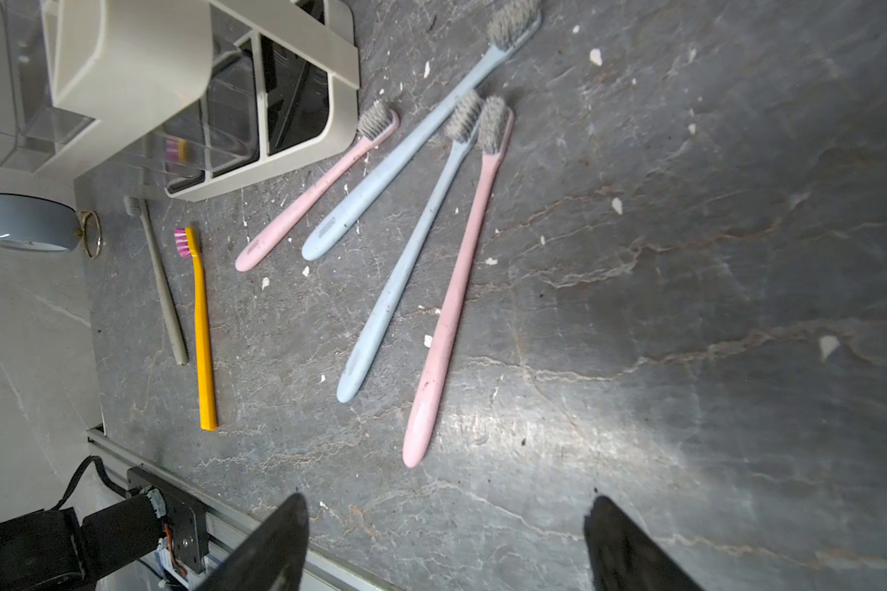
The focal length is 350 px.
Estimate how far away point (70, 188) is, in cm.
55.1
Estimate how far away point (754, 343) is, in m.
0.123
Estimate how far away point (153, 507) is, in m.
0.392
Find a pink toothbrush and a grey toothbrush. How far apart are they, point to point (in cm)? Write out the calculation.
Pink toothbrush: pixel (380, 119), depth ≈ 18.7 cm
Grey toothbrush: pixel (135, 205), depth ≈ 37.4 cm
Offset in the image plane ≈ 30.3 cm
Depth offset = 37.4 - 18.7 = 18.7 cm
Distance = sqrt(offset in the image plane^2 + depth offset^2) = sqrt(30.3^2 + 18.7^2) = 35.6 cm
